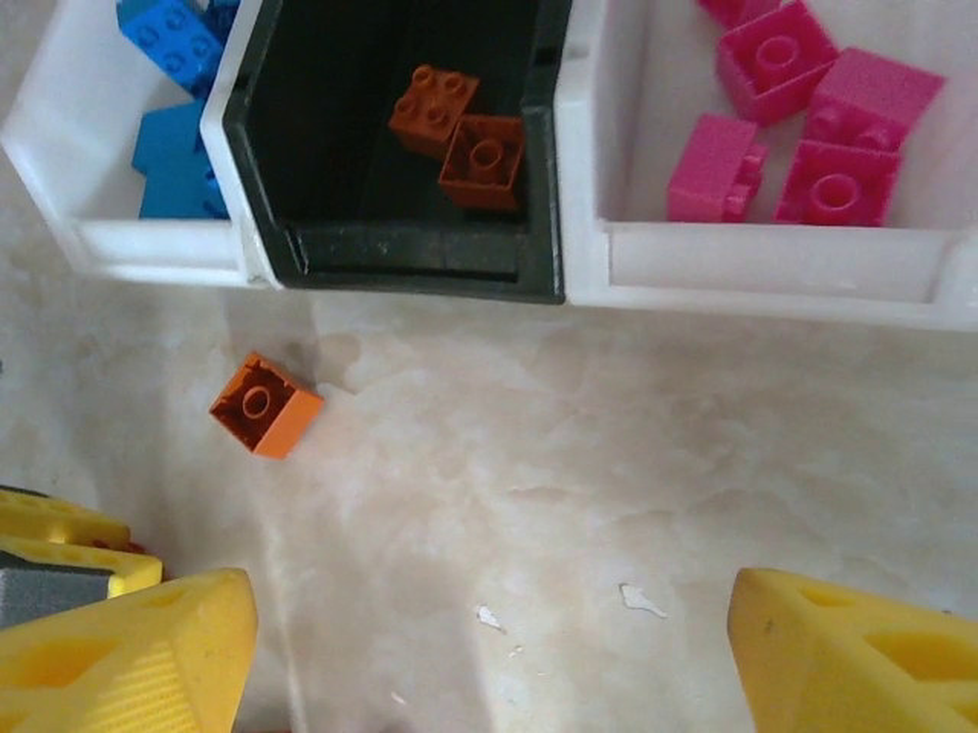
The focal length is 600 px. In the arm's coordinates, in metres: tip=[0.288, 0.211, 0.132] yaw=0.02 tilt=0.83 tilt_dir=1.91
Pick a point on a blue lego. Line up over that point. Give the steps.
Blue lego: pixel (168, 29)
Going straight down, the gripper lands at: (609, 585)
Gap right in the image ~ -0.174 m
Gap up in the image ~ 0.243 m
Image right, in the arm's axes = (cos(yaw), sin(yaw)) = (cos(0.02), sin(0.02)) = (1.000, 0.020)
Image up, in the arm's axes = (-sin(yaw), cos(yaw)) = (-0.020, 1.000)
Move = gap right * image right + gap up * image up = -0.174 * (1.000, 0.020) + 0.243 * (-0.020, 1.000) = (-0.179, 0.240) m
Target = tip + move = (0.288, 0.211) + (-0.179, 0.240) = (0.109, 0.451) m
Length of the move = sqrt((-0.179)**2 + 0.240**2) = 0.299 m
Lined up to begin with (within 0.02 m)? 0.299 >= 0.02, so no
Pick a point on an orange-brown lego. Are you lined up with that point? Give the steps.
Orange-brown lego: pixel (263, 408)
Going straight down, the gripper lands at: (609, 585)
Gap right in the image ~ -0.136 m
Gap up in the image ~ 0.071 m
Image right, in the arm's axes = (cos(yaw), sin(yaw)) = (cos(0.02), sin(0.02)) = (1.000, 0.020)
Image up, in the arm's axes = (-sin(yaw), cos(yaw)) = (-0.020, 1.000)
Move = gap right * image right + gap up * image up = -0.136 * (1.000, 0.020) + 0.071 * (-0.020, 1.000) = (-0.137, 0.068) m
Target = tip + move = (0.288, 0.211) + (-0.137, 0.068) = (0.151, 0.279) m
Length of the move = sqrt((-0.137)**2 + 0.068**2) = 0.153 m
Lined up (within 0.02 m)? 0.153 >= 0.02, so no
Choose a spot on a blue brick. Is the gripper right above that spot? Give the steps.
Blue brick: pixel (181, 184)
Going straight down, the gripper lands at: (609, 585)
Gap right in the image ~ -0.178 m
Gap up in the image ~ 0.176 m
Image right, in the arm's axes = (cos(yaw), sin(yaw)) = (cos(0.02), sin(0.02)) = (1.000, 0.020)
Image up, in the arm's axes = (-sin(yaw), cos(yaw)) = (-0.020, 1.000)
Move = gap right * image right + gap up * image up = -0.178 * (1.000, 0.020) + 0.176 * (-0.020, 1.000) = (-0.182, 0.172) m
Target = tip + move = (0.288, 0.211) + (-0.182, 0.172) = (0.106, 0.383) m
Length of the move = sqrt((-0.182)**2 + 0.172**2) = 0.250 m
Lined up (within 0.02 m)? 0.250 >= 0.02, so no
